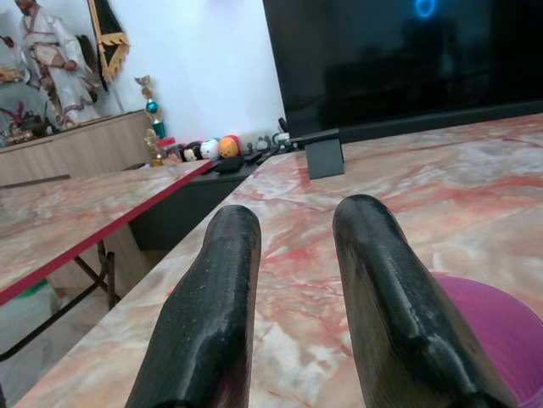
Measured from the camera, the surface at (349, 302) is 0.09 meters away.
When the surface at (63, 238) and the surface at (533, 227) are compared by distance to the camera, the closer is the surface at (533, 227).
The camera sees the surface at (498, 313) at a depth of 0.15 meters.
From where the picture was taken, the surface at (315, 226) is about 0.45 meters away.
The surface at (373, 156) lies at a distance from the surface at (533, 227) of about 0.37 meters.
